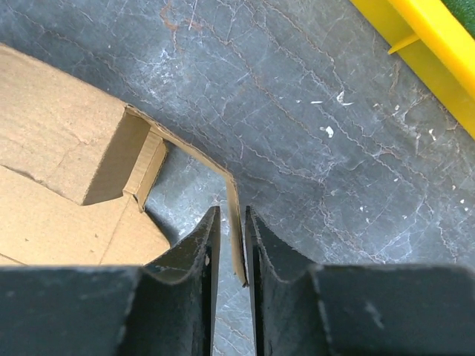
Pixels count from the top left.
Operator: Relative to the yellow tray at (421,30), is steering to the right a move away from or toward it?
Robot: Toward
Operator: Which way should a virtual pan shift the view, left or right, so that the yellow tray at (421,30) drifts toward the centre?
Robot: Right
